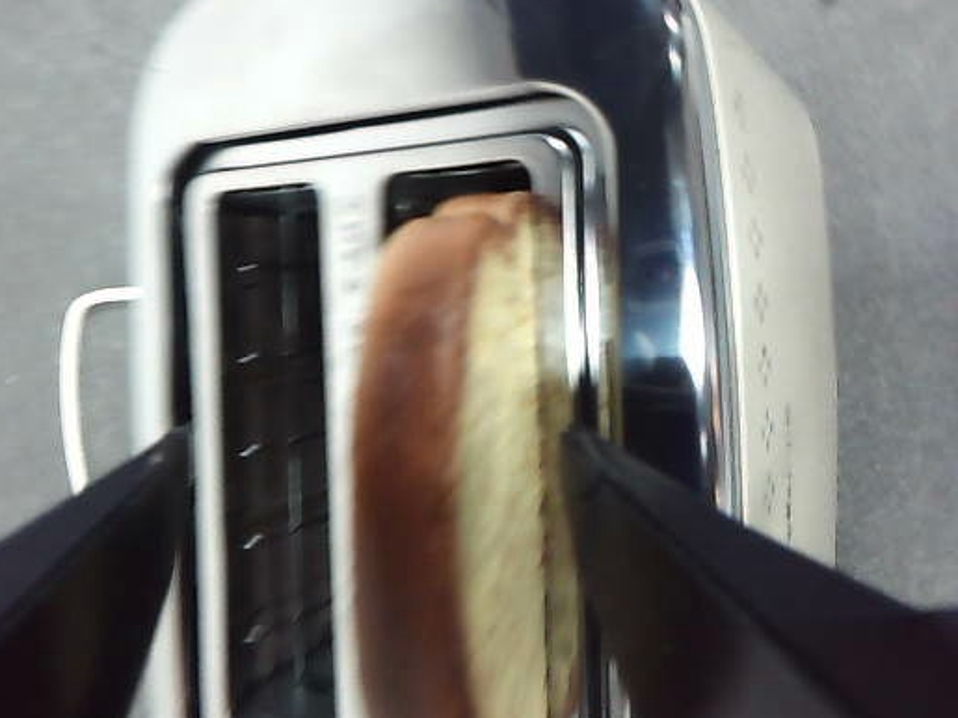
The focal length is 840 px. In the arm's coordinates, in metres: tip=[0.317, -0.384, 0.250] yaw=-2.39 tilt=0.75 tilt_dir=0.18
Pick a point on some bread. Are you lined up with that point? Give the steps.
Bread: at (465, 467)
Going straight down, the gripper lands at: (455, 435)
Offset right in the image ≈ 0.000 m
Offset up in the image ≈ -0.006 m
Image right, in the arm's axes = (cos(yaw), sin(yaw)) = (cos(-2.39), sin(-2.39)) = (-0.731, -0.683)
Image up, in the arm's axes = (-sin(yaw), cos(yaw)) = (0.683, -0.731)
Move = offset right × image right + offset up × image up = 0.000 × (-0.731, -0.683) + (-0.006) × (0.683, -0.731) = (-0.004, 0.004) m
Target = tip + move = (0.317, -0.384) + (-0.004, 0.004) = (0.313, -0.380) m
Distance to move = √((-0.004)² + 0.004²) = 0.006 m
Lined up (within 0.02 m)? 0.006 < 0.02, so yes
